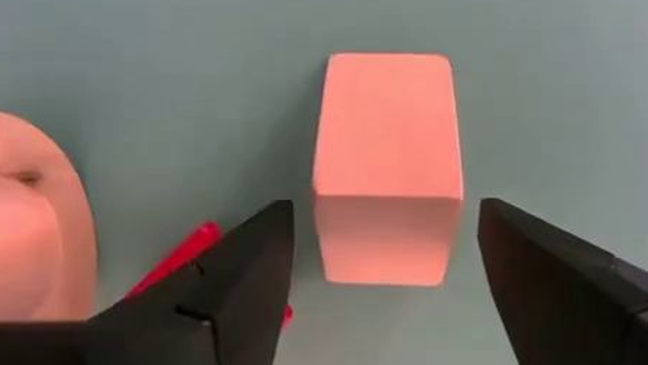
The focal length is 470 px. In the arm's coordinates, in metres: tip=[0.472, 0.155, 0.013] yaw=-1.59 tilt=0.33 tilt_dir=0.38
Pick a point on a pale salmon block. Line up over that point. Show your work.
Pale salmon block: at (385, 183)
Spot straight below the gripper: (398, 223)
Error right in the image ≈ -0.001 m
Error up in the image ≈ 0.013 m
Image right, in the arm's axes = (cos(yaw), sin(yaw)) = (cos(-1.59), sin(-1.59)) = (-0.019, -1.000)
Image up, in the arm's axes = (-sin(yaw), cos(yaw)) = (1.000, -0.019)
Move = error right × image right + error up × image up = -0.001 × (-0.019, -1.000) + 0.013 × (1.000, -0.019) = (0.013, 0.001) m
Goal = tip + move = (0.472, 0.155) + (0.013, 0.001) = (0.485, 0.156) m
Distance to move = √(0.013² + 0.001²) = 0.013 m
Lined up already (within 0.02 m)? 0.013 < 0.02, so yes
